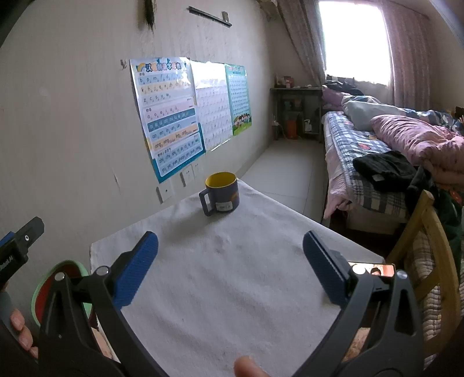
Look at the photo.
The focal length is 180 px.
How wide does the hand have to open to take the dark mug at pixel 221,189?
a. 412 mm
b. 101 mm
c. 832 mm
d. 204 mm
b
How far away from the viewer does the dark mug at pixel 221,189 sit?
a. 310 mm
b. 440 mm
b
